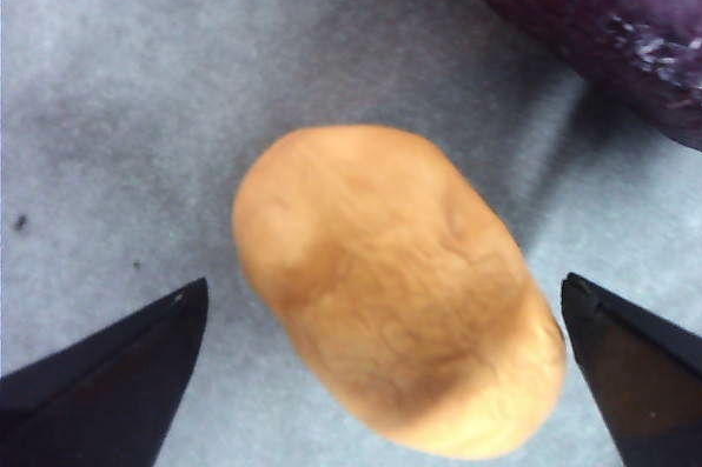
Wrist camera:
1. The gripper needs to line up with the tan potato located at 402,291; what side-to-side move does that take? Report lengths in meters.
Right by 0.003 m
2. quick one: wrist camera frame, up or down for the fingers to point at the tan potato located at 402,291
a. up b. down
a.
